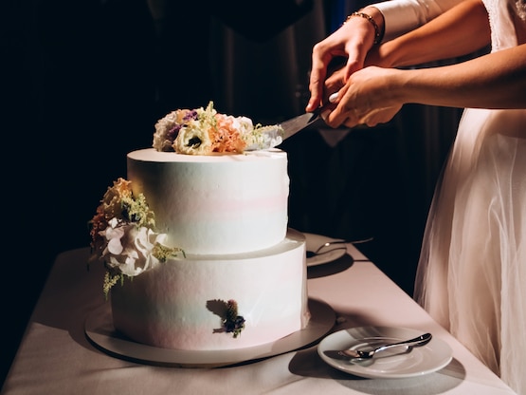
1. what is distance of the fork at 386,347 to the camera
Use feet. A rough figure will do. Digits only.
4
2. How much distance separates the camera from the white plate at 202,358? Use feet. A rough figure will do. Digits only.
4
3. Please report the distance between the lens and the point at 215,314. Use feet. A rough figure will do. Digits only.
5
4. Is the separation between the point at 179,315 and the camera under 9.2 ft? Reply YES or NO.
YES
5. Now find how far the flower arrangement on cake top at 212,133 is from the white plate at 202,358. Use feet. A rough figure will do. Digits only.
1
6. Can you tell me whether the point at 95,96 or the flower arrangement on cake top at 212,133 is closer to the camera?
flower arrangement on cake top at 212,133
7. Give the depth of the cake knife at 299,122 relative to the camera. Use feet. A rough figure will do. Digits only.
5
